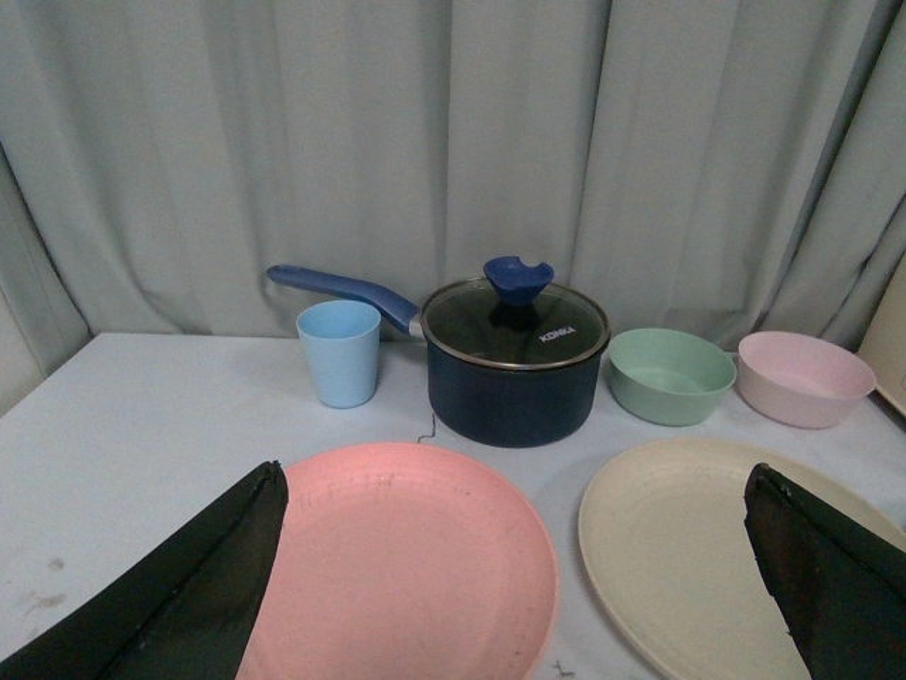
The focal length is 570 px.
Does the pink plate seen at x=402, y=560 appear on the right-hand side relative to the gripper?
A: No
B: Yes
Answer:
A
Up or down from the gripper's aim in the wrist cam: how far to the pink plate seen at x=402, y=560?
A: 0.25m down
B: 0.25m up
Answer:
A
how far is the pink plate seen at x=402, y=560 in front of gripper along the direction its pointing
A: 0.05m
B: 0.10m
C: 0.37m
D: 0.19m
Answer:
D
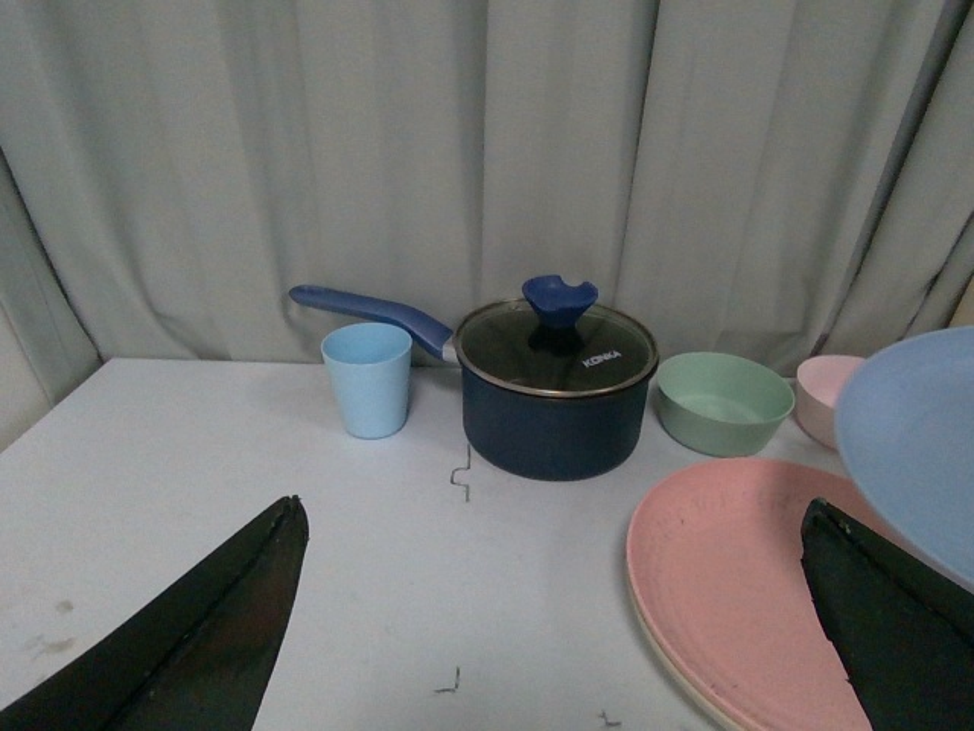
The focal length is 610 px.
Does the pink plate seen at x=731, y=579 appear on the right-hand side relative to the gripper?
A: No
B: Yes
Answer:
B
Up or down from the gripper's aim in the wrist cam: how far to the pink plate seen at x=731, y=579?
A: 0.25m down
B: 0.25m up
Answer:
A
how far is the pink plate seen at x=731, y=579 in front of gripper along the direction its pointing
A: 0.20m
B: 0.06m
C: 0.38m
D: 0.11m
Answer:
A
